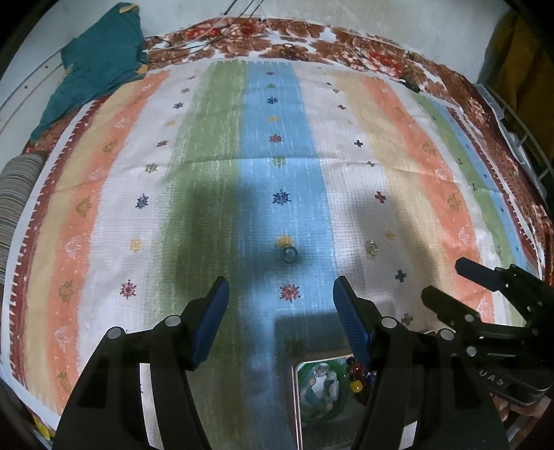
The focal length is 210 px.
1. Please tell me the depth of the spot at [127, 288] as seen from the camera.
Around 191 millimeters
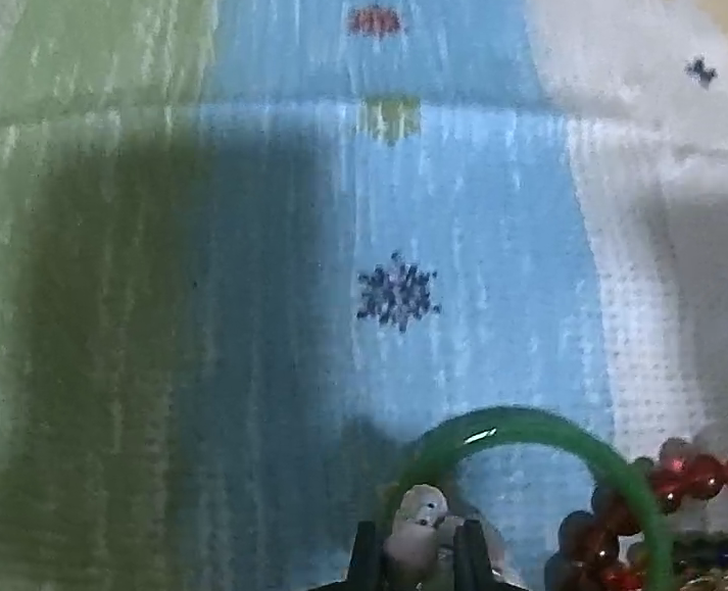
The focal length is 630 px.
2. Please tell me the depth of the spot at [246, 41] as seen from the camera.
Around 205 millimeters
